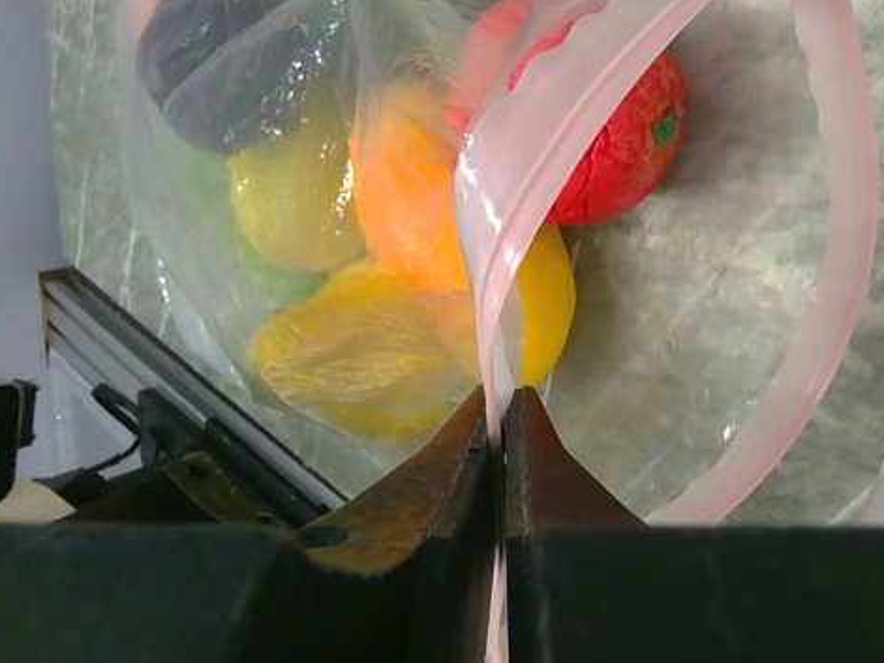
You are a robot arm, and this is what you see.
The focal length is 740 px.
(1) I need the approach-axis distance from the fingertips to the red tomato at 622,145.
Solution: Around 7.8 cm.
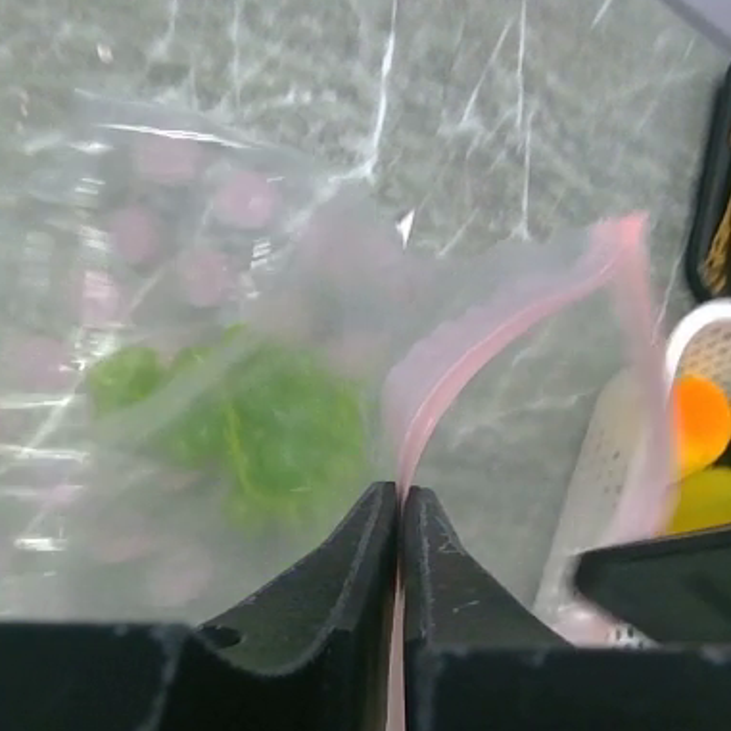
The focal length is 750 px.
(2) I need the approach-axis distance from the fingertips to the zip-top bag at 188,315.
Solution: Around 18.9 cm.
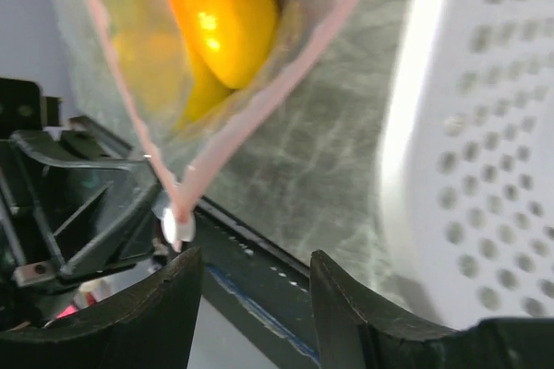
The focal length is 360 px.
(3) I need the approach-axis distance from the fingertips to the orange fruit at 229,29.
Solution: Around 12.4 cm.
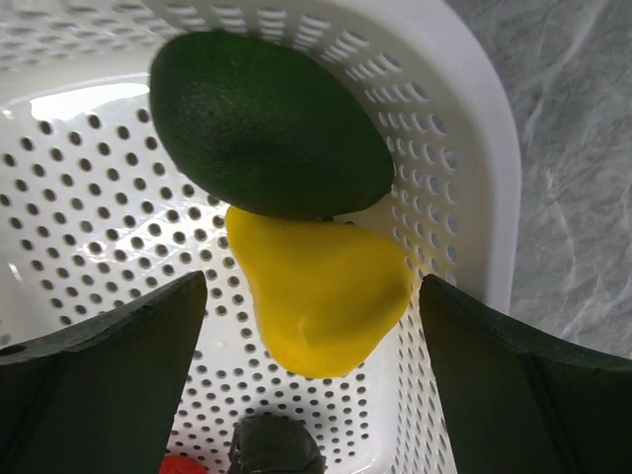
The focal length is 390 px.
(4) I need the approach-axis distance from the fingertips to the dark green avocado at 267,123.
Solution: Around 2.1 cm.
